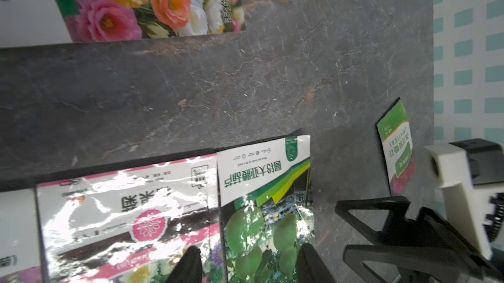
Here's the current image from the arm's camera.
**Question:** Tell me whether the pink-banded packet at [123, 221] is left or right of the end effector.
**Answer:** Left.

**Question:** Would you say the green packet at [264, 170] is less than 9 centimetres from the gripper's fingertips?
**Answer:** No.

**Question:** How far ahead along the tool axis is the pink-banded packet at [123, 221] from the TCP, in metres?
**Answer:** 0.050 metres.

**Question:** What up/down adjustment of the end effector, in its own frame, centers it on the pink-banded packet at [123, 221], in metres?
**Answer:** 0.031 metres down.

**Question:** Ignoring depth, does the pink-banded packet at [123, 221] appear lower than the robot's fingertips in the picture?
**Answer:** No.

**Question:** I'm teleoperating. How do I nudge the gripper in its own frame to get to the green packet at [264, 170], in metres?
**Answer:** 0.017 metres right; 0.044 metres down; 0.123 metres forward.

